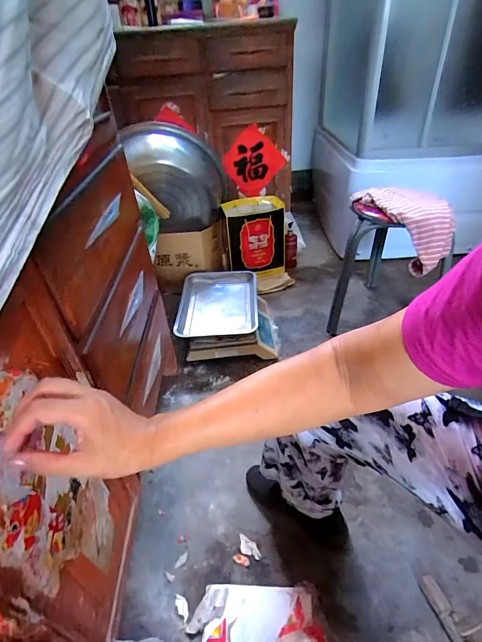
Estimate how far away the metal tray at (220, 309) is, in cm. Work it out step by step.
Endpoints: (178, 306), (257, 306)
Physical span ≈ 29.2 cm
Span in pixels = 257 − 178 = 79 px
Focal length ≈ 350 px
Distance from the camera = focal length × physical span / span in pixels = 350 × 29.2 / 79 = 129.4 cm
